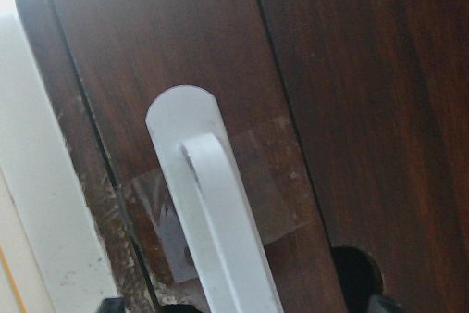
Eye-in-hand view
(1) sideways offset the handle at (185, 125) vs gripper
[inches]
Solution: My estimate is 0.9 in left.
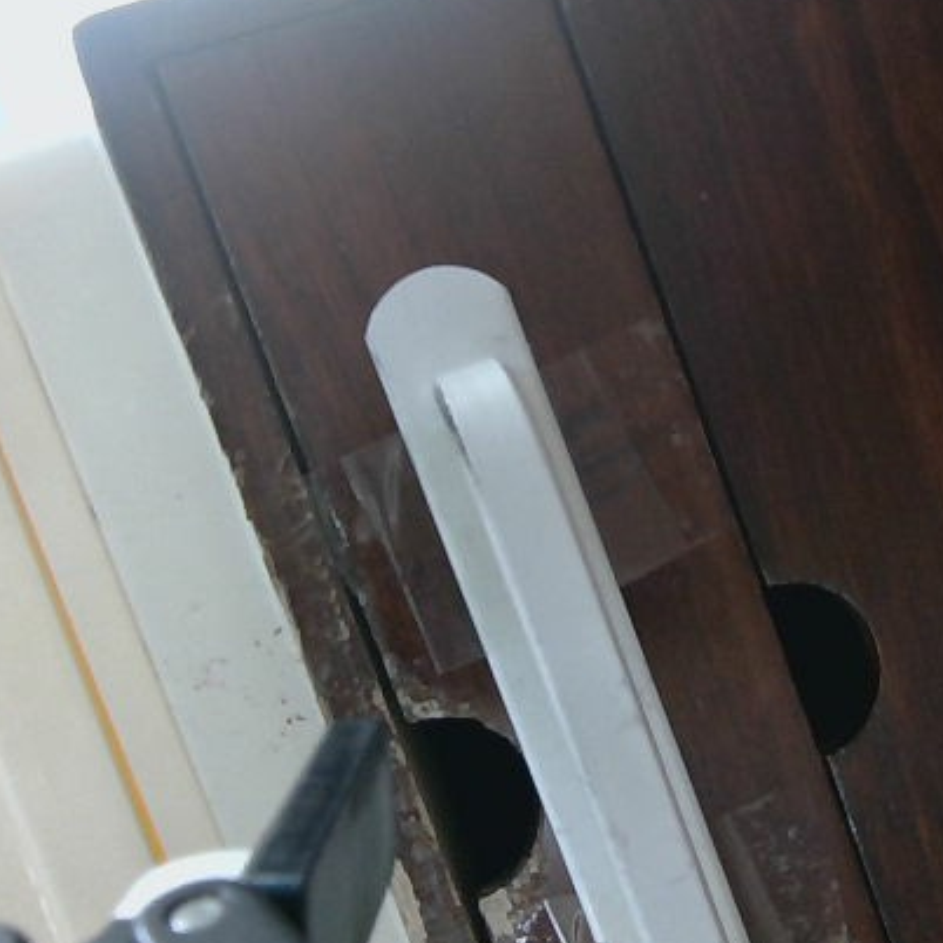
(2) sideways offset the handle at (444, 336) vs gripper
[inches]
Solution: My estimate is 2.0 in left.
